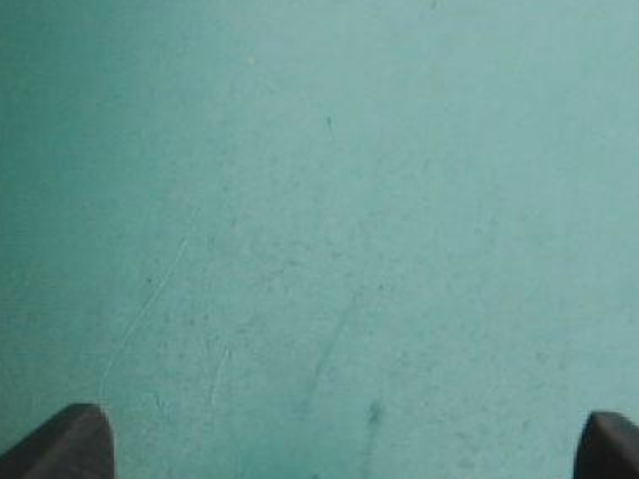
Is the spot at (254, 406) in front of the spot at (550, 51), as seen from the camera? Return a boolean.

True

More than 20 centimetres between the camera and the spot at (359, 159)? Return a boolean.

True

i need the depth for the spot at (79, 448)
Answer in cm.

10.6 centimetres

How far away does the spot at (99, 245) sit from the point where this was shot? Answer in cm.

38.6 centimetres

